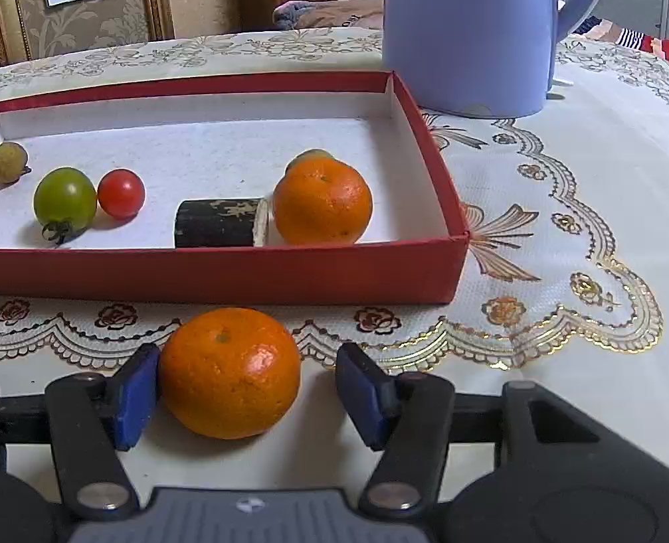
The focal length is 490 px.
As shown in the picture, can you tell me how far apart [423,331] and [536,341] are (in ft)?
0.151

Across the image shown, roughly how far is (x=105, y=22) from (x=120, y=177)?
2.895ft

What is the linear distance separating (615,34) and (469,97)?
1.994 metres

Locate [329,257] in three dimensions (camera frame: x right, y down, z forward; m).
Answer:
(-0.002, -0.005, 0.177)

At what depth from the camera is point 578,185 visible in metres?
0.278

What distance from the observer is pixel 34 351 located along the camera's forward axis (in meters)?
0.173

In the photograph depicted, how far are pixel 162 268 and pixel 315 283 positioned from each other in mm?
58

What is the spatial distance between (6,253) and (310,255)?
12.4 cm

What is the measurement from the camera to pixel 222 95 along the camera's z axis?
1.064ft

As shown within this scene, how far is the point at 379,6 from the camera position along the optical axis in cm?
105.3

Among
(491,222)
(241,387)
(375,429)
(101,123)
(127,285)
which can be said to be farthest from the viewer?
(101,123)

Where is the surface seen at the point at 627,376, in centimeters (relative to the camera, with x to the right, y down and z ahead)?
(11.6, 4.2, 16.7)

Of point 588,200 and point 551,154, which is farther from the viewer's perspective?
point 551,154

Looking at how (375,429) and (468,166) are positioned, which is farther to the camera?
(468,166)

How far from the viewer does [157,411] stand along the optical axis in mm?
157

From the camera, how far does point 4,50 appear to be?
2.391 ft

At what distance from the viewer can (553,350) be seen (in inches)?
7.03

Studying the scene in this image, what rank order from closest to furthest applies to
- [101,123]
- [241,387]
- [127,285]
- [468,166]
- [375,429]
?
[375,429], [241,387], [127,285], [468,166], [101,123]

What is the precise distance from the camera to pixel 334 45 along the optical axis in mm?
521

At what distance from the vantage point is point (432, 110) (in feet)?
1.207

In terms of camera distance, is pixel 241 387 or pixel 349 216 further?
pixel 349 216

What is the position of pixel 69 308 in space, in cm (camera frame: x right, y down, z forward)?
(-11.3, 1.8, 19.1)

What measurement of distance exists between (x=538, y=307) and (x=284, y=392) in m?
0.122
